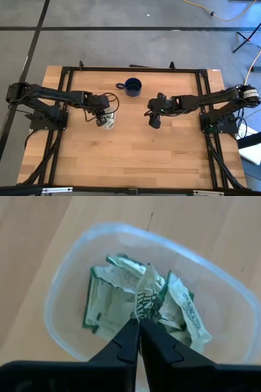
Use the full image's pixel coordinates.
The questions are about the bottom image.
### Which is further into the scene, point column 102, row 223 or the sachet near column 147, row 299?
Probably point column 102, row 223.

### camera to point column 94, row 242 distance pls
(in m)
Its depth is about 0.160 metres.

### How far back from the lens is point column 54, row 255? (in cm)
Its depth is about 15.3 centimetres.

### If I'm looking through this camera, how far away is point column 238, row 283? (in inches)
7.1 inches, roughly.

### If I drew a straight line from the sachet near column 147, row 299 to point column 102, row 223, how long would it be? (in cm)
About 8.4 centimetres, straight-line.

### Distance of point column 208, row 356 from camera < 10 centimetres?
no

